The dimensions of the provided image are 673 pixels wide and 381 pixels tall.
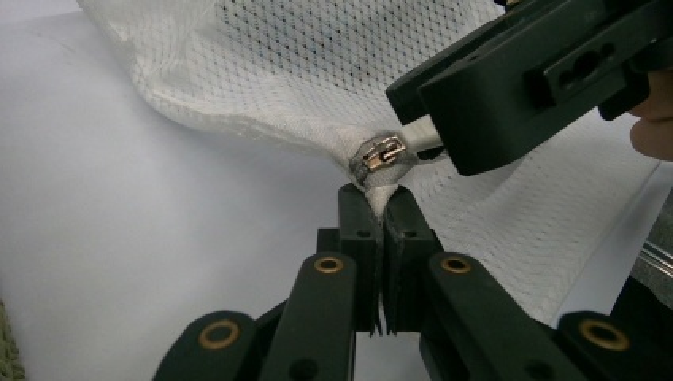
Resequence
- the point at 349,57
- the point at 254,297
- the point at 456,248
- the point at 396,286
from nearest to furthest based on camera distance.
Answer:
the point at 396,286 < the point at 254,297 < the point at 456,248 < the point at 349,57

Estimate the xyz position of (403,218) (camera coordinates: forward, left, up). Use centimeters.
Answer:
(8.7, -1.7, -0.7)

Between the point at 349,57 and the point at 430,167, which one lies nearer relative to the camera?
the point at 430,167

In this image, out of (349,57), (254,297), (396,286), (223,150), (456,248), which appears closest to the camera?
(396,286)

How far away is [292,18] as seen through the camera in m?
0.218

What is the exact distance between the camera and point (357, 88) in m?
0.237

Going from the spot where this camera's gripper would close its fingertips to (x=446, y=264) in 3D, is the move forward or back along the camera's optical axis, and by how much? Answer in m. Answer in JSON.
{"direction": "back", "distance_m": 0.040}

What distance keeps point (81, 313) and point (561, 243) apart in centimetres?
22.1

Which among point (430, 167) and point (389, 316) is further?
point (430, 167)

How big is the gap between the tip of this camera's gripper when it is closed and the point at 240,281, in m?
0.069

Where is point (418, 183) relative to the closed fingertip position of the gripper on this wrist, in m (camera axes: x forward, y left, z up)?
(0.080, -0.036, 0.012)

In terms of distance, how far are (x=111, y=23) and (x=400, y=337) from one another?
0.829 ft

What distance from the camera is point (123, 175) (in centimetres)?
18.2

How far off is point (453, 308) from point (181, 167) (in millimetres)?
170

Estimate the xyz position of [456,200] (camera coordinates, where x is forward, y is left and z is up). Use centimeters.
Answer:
(18.9, -6.6, -0.5)

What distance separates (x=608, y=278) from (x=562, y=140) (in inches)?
4.15

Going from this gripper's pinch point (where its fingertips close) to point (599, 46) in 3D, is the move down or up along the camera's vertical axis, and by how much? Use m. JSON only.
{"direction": "up", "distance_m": 0.040}

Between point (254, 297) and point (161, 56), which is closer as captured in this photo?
point (254, 297)

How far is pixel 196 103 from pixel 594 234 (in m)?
0.232

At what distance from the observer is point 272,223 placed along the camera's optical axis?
17.0 cm

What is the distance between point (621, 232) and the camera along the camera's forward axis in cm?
18.6

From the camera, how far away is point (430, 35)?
24.5 centimetres

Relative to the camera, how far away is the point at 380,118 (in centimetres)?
22.6

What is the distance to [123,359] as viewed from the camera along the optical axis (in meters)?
0.124

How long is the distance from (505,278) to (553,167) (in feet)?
0.314

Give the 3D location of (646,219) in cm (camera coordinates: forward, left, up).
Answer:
(19.4, -17.6, -1.6)

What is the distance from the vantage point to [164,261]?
5.94 inches
